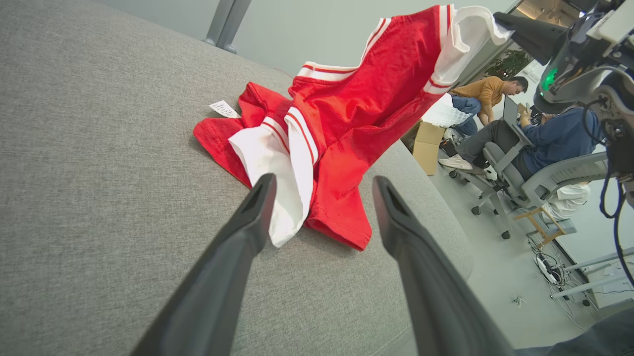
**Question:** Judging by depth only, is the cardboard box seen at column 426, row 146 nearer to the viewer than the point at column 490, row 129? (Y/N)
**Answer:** Y

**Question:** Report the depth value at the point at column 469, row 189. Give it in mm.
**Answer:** 2096 millimeters

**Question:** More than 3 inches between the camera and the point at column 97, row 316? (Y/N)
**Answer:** Y

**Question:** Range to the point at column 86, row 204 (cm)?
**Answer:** 14.9 centimeters

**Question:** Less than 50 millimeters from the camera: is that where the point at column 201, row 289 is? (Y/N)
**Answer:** N

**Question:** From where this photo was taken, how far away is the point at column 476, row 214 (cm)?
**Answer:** 183.2 centimeters

